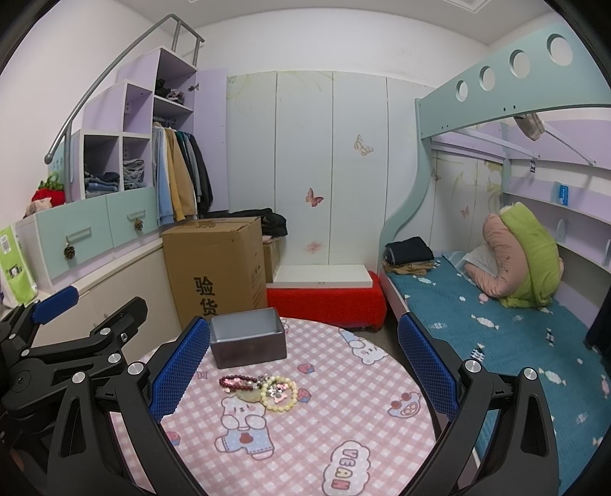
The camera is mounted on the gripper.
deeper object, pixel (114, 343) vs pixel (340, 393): Pixel (340, 393).
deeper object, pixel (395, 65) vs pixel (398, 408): Pixel (395, 65).
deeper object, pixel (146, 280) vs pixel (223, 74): Pixel (223, 74).
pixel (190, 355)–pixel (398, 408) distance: 35.9 cm.
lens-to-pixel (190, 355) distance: 8.8 cm.
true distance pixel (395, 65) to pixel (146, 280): 214.2 cm.
